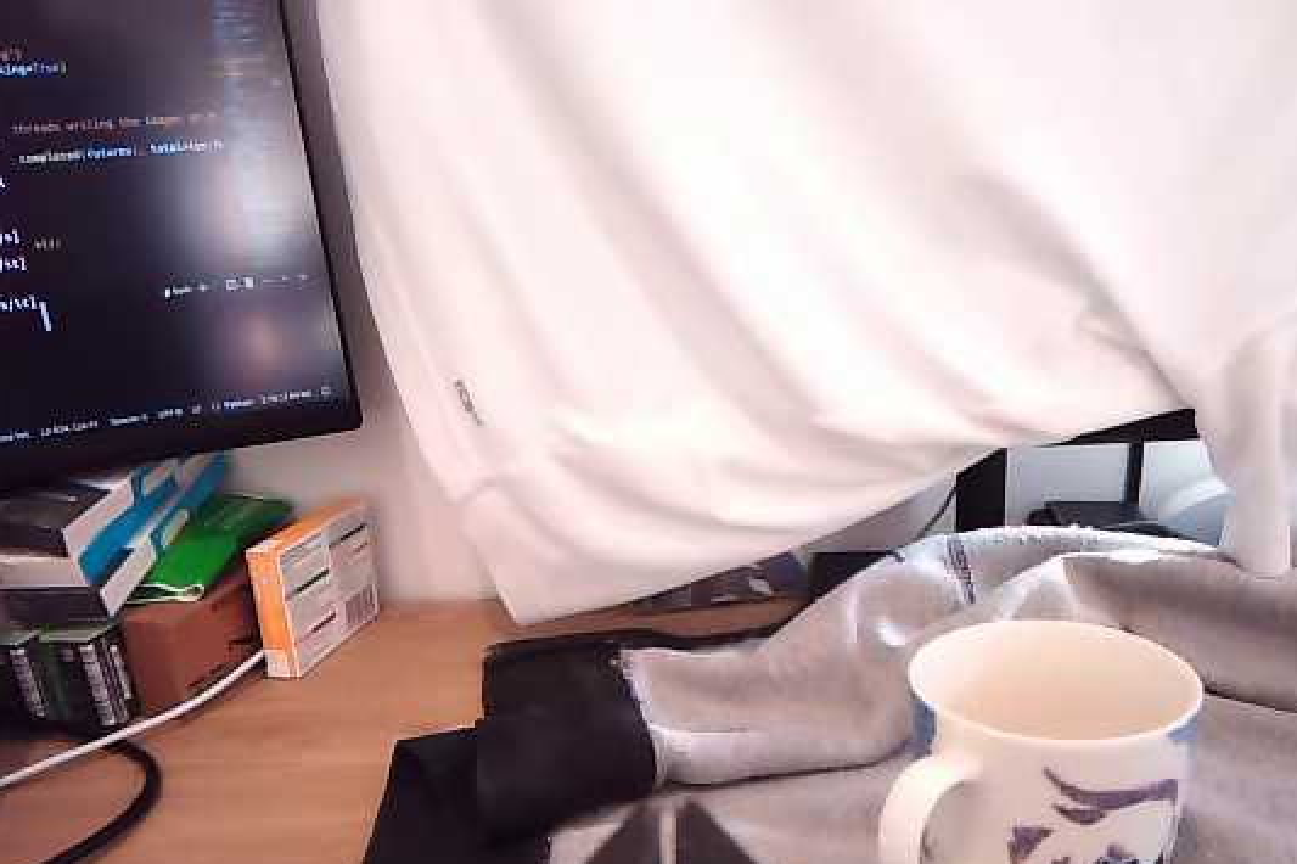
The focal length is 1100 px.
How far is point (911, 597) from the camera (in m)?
0.492
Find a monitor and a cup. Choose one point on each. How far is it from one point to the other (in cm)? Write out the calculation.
Monitor: pixel (69, 217), depth ≈ 48.8 cm
Cup: pixel (1054, 789), depth ≈ 30.2 cm
Difference in the image plane ≈ 42.2 cm
Depth difference = 48.8 - 30.2 = 18.6 cm
Distance = √(difference in the image plane² + depth difference²) = √(42.2² + 18.6²) = 46.1 cm
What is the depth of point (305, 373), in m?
0.545
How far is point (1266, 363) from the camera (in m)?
0.423
